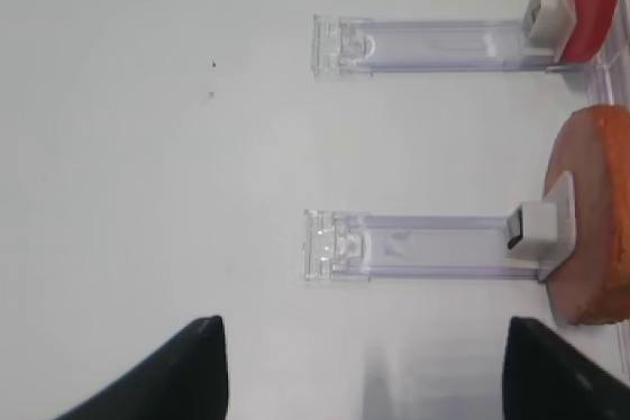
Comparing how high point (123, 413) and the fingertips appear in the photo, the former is lower.
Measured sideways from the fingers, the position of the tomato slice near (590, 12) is 114 mm right.
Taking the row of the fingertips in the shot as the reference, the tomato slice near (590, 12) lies above it.
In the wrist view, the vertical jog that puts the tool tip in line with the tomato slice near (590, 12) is 61 mm up.
